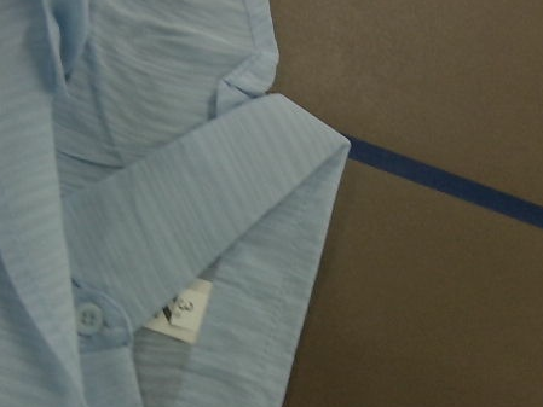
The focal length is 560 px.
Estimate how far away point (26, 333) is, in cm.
20.7
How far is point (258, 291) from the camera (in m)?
0.229
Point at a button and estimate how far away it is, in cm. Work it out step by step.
Position in the image: (87, 312)
Edges: (89, 302), (89, 335)
Size in pixels = 335 - 302 = 33 px
Physical size ~ 1.3 cm
Distance from the camera = focal length * physical size / size in pixels = 560 * 1.3 / 33 = 22.1 cm
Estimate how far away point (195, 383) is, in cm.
21.9
